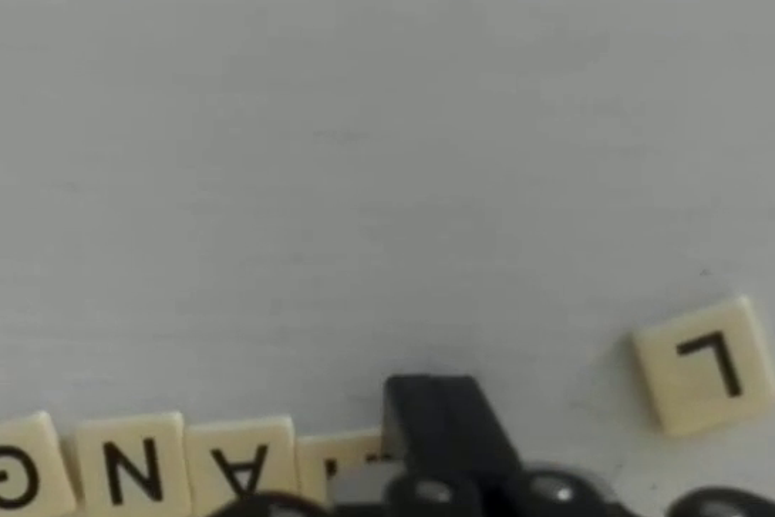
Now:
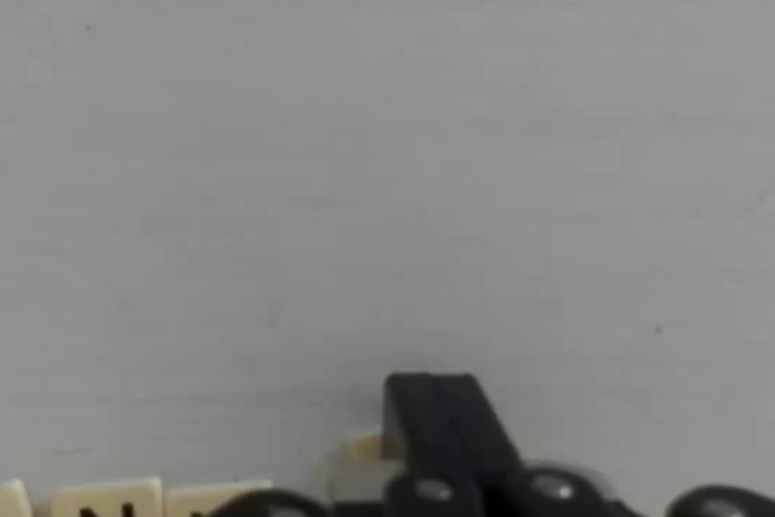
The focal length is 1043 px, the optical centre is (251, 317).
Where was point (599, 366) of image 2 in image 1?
[638, 311]
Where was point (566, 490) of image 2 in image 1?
on the gripper
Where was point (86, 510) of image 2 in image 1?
[109, 444]
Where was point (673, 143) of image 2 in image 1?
[737, 71]
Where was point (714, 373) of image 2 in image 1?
[763, 321]
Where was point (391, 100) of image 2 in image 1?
[426, 26]
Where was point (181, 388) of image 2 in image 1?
[203, 325]
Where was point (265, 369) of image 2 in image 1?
[288, 308]
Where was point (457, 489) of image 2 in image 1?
on the gripper
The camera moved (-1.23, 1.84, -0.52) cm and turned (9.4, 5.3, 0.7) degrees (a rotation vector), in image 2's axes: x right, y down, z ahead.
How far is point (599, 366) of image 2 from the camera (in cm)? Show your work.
Same point in image 1: (638, 311)
Lens distortion: small
With the camera's turn undone = (638, 311) rotated by (-9.4, -5.3, -0.7) degrees = (536, 477)
Shift in y = 477 - 366 = 111 px
Pixels from centre = 477 - 317 = 160 px
Depth = (focal length * move down - pixels from centre * move ahead) / shift = (1043 * 1.84 - 160 * (-0.52)) / 111 = (1919.12 - (-83.2)) / 111 = 2002.32 / 111 = 18.0 cm
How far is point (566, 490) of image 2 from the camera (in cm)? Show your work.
Same point in image 1: it moves with the camera, so can't triangulate
Depth: about 12.8 cm
